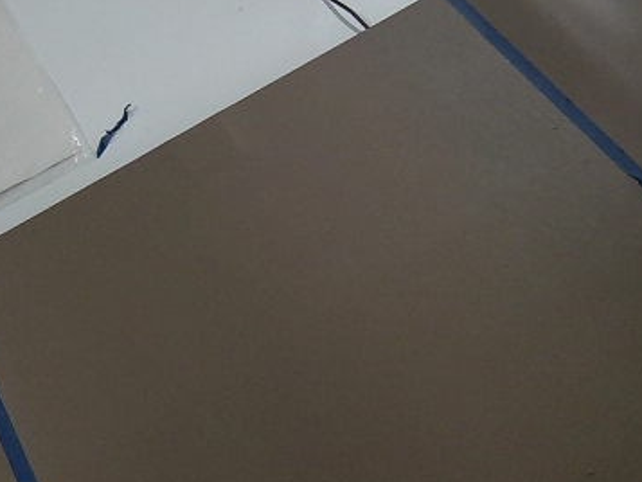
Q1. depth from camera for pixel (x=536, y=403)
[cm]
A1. That's 46.3 centimetres.

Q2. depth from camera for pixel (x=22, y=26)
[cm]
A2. That's 77.0 centimetres.

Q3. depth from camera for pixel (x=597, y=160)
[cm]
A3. That's 53.0 centimetres.

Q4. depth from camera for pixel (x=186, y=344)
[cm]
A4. That's 49.7 centimetres.

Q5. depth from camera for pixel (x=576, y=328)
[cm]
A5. That's 48.0 centimetres.

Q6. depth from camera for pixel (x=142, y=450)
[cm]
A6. That's 46.9 centimetres.

